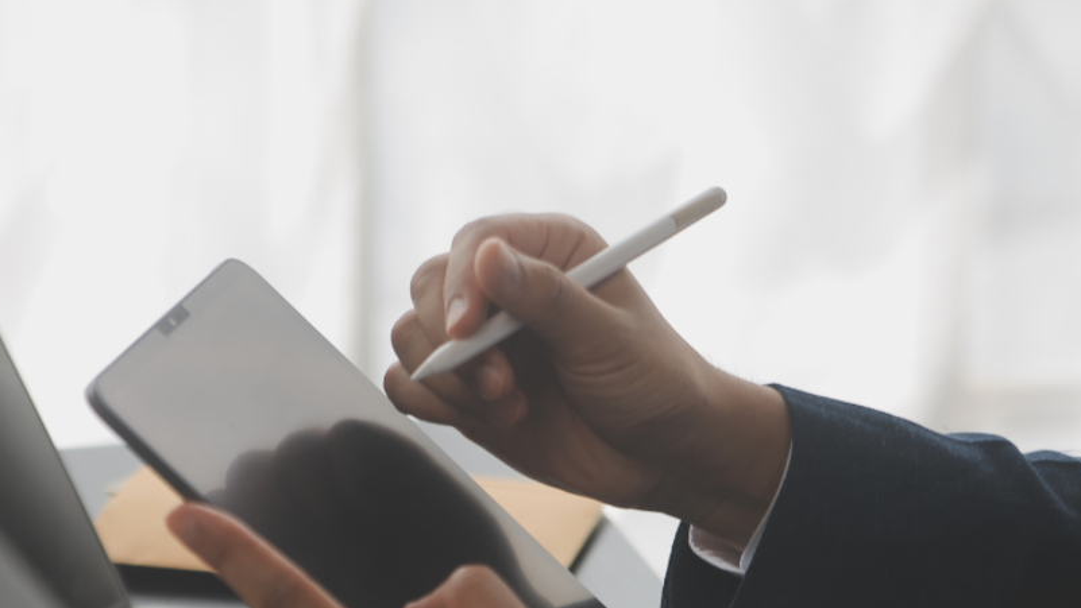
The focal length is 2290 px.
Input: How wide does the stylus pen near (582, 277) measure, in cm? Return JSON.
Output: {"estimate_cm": 1.0}
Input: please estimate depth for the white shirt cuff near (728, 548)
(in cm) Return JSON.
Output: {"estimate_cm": 99.0}
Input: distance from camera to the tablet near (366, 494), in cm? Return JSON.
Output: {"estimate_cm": 85.6}
